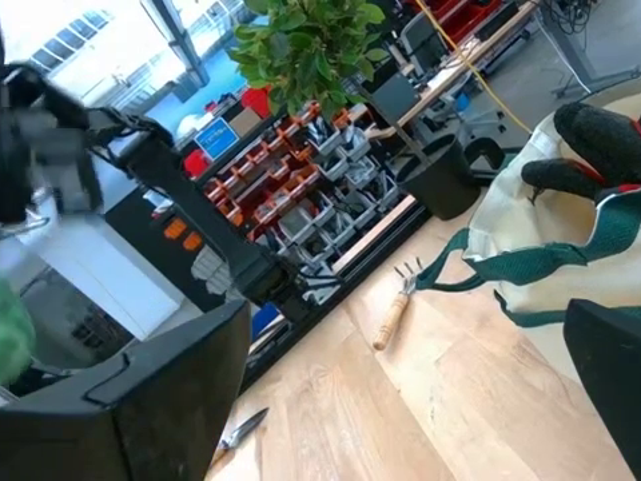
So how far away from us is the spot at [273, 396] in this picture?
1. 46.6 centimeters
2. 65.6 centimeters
2
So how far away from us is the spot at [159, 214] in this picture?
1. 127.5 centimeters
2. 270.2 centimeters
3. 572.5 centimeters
2
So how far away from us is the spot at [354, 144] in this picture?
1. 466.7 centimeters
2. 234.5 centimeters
2
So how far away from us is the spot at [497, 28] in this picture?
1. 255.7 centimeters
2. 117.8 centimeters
1
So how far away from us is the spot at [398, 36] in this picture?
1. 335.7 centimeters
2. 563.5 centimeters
1
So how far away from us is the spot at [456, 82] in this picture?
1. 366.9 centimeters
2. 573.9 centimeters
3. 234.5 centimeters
3
